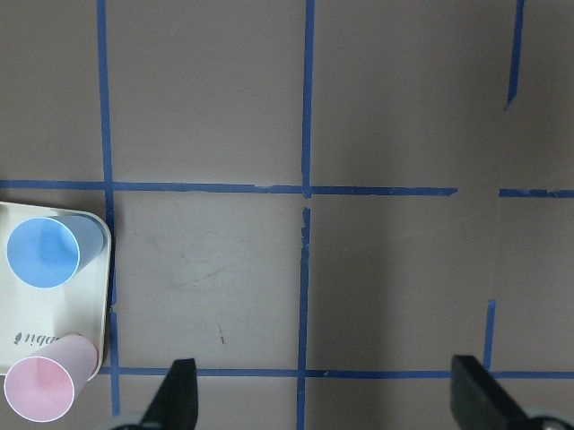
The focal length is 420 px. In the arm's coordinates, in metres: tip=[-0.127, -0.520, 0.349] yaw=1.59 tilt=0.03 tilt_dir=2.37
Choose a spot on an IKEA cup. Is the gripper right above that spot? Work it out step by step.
IKEA cup: at (48, 248)
Going straight down, the gripper lands at: (296, 236)
Offset right in the picture ≈ -0.289 m
Offset up in the picture ≈ -0.003 m
Picture right, in the arm's axes = (cos(yaw), sin(yaw)) = (cos(1.59), sin(1.59)) = (-0.019, 1.000)
Picture up, in the arm's axes = (-sin(yaw), cos(yaw)) = (-1.000, -0.019)
Move = offset right × picture right + offset up × picture up = -0.289 × (-0.019, 1.000) + (-0.003) × (-1.000, -0.019) = (0.008, -0.289) m
Goal = tip + move = (-0.127, -0.520) + (0.008, -0.289) = (-0.119, -0.809) m
Distance to move = √(0.008² + (-0.289)²) = 0.289 m
Lined up (within 0.02 m)? 0.289 ≥ 0.02, so no
